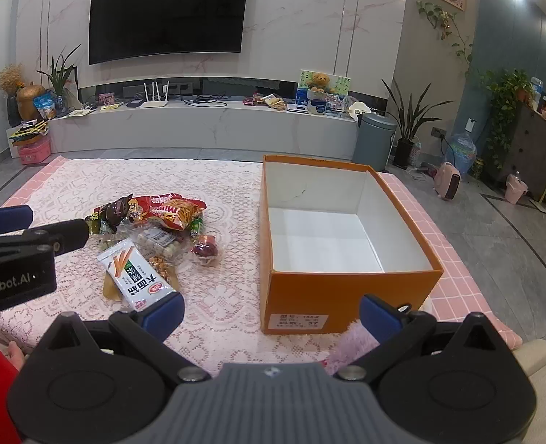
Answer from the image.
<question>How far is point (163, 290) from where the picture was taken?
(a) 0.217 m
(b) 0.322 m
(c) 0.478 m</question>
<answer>(b)</answer>
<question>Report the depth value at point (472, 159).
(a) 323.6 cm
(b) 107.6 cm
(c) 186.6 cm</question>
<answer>(c)</answer>
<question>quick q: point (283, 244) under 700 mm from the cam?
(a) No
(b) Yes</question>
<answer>(b)</answer>
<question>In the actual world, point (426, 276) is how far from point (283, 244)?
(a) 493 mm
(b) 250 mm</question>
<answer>(b)</answer>
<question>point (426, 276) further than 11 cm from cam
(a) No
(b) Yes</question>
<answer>(b)</answer>
